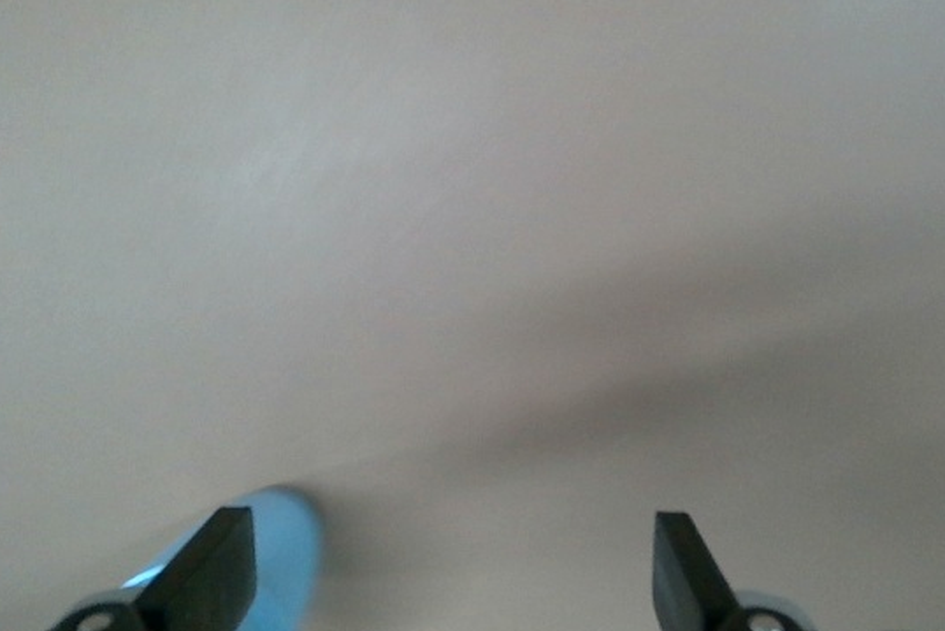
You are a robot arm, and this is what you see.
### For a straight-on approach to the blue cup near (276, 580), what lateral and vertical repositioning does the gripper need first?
left: 9.7 centimetres, down: 10.1 centimetres

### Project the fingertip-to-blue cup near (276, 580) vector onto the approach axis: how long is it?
14.8 centimetres

